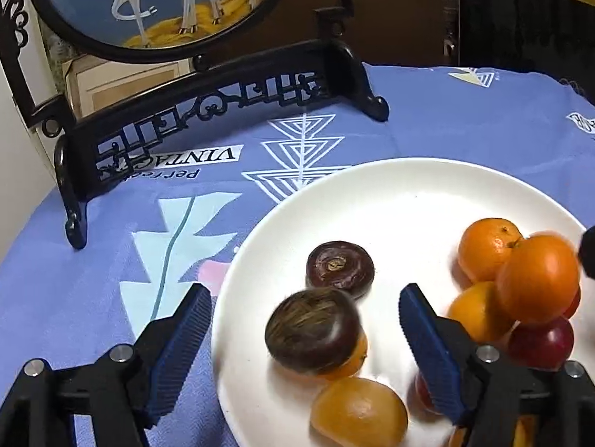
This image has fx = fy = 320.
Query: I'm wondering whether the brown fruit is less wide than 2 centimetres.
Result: No.
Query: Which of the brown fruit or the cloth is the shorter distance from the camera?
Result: The brown fruit.
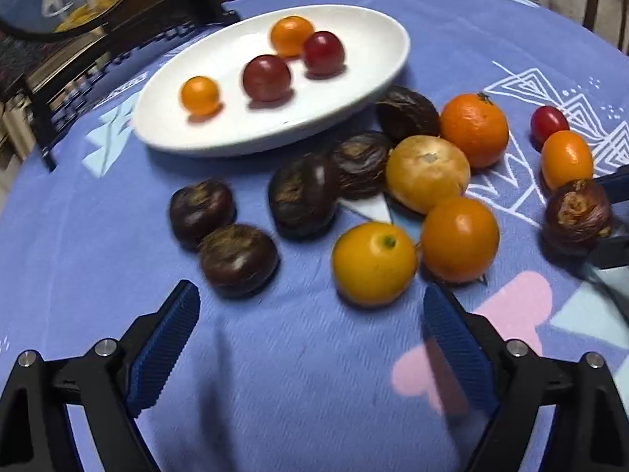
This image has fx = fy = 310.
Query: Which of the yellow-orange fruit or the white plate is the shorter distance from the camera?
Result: The yellow-orange fruit.
